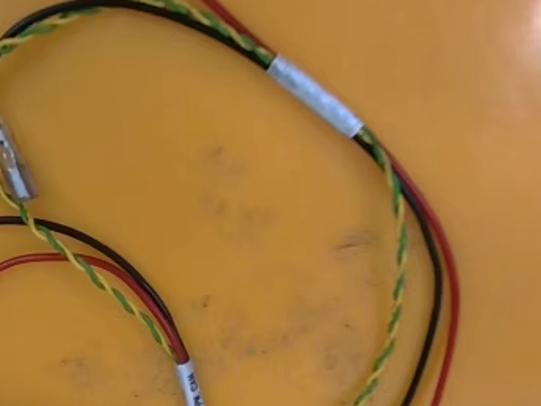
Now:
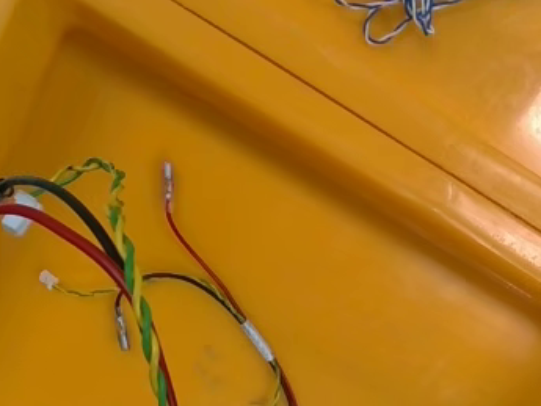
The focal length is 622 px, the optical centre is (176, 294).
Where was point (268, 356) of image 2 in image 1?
[350, 125]
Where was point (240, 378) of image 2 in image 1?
[303, 199]
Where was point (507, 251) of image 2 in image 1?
out of view
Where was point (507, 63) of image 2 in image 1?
out of view
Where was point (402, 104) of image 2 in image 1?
out of view
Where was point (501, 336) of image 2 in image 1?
out of view
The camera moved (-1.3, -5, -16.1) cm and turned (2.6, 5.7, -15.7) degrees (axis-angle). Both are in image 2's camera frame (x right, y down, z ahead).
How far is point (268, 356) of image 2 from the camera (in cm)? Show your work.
Same point in image 1: (350, 125)
Lens distortion: small
Without the rotation = (350, 125) rotated by (-2.6, -5.7, 15.7) degrees = (318, 202)
Disparity in y = 202 - 356 = -154 px
Pixels from centre = 202 - 294 = -92 px
Depth = (focal length * move down - pixels from centre * move ahead) / disparity = (622 * (-5) - (-92) * (-16.1)) / (-154) = (-3110 - 1481.2) / (-154) = -4591.2 / (-154) = 29.8 cm
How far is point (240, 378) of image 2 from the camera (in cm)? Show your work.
Same point in image 1: (303, 199)
Lens distortion: small
Without the rotation = (303, 199) rotated by (-2.6, -5.7, 15.7) degrees = (257, 257)
Disparity in y = 257 - 378 = -121 px
Pixels from centre = 257 - 294 = -37 px
Depth = (focal length * move down - pixels from centre * move ahead) / disparity = (622 * (-5) - (-37) * (-16.1)) / (-121) = (-3110 - 595.7) / (-121) = -3705.7 / (-121) = 30.6 cm
